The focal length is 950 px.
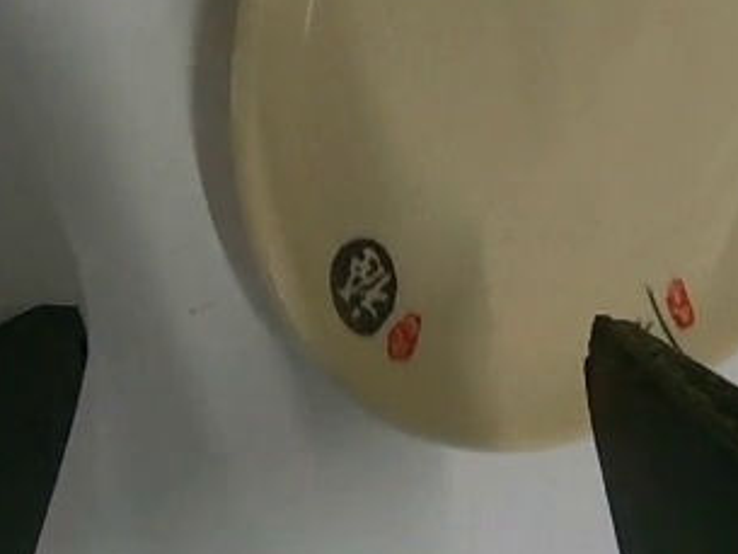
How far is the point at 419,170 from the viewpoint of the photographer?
0.17 meters

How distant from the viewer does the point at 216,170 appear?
15.7 centimetres

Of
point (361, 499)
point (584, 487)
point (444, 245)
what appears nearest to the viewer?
point (444, 245)

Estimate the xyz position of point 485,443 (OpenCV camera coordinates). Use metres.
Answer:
(0.023, 0.032, 0.188)

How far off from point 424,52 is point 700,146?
0.239 ft

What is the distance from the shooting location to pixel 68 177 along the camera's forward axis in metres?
0.15

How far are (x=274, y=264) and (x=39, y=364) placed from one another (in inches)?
1.54

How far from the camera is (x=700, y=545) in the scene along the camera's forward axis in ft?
0.33

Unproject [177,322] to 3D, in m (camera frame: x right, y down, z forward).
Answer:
(-0.033, 0.008, 0.165)

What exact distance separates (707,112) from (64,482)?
0.15 m

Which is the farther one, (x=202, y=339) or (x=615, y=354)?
(x=202, y=339)

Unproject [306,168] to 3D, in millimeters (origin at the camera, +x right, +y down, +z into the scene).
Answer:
(-10, -18, 157)

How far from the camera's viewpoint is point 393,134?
16.4cm

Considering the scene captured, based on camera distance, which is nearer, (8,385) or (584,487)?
(8,385)

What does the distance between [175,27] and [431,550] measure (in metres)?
0.13

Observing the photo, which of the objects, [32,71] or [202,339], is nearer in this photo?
[32,71]

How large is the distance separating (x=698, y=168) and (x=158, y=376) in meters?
0.12

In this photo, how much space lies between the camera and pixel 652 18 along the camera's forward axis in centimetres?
18.3

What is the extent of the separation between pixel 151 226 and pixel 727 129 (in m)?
0.12

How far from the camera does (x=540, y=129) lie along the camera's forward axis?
0.592 ft

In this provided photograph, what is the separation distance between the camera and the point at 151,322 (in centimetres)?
16.2

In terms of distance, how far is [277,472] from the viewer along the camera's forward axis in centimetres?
18.8

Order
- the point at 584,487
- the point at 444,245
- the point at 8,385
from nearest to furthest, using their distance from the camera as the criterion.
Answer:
1. the point at 8,385
2. the point at 444,245
3. the point at 584,487
